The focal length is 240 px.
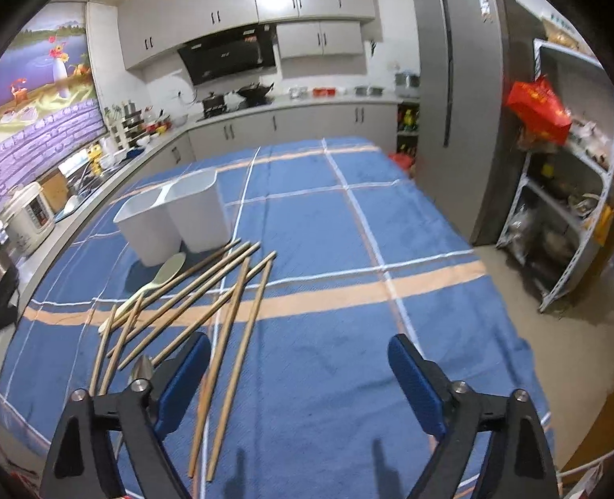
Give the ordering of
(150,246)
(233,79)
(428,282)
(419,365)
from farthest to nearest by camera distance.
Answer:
(233,79), (150,246), (428,282), (419,365)

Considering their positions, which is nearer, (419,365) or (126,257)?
(419,365)

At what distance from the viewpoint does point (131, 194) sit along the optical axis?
570 mm

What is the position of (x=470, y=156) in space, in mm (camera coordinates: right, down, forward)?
(1000, -589, 1171)

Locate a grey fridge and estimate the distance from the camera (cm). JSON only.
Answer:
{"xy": [454, 112], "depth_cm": 118.6}

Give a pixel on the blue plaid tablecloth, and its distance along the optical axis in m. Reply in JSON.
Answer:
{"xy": [343, 215], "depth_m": 0.352}

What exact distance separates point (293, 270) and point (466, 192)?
1.51 metres

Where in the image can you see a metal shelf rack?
(561, 199)

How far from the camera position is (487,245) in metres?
1.37

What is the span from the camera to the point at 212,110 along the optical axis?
1996 mm

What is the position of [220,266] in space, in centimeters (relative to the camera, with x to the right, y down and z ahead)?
(-10.9, 2.1, 29.3)

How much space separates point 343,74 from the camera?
6.957 feet

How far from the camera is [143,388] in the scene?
0.06 m

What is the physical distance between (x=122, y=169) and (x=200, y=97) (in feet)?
5.17

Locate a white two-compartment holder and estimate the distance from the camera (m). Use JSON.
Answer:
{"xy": [176, 221], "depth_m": 0.275}

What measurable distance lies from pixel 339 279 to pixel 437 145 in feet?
5.77

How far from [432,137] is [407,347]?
76.33 inches

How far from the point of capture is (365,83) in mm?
2184

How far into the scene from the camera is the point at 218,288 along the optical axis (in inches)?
10.57

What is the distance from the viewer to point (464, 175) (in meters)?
1.28

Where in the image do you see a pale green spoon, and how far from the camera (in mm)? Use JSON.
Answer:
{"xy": [160, 279], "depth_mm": 281}

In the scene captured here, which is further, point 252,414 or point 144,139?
point 144,139
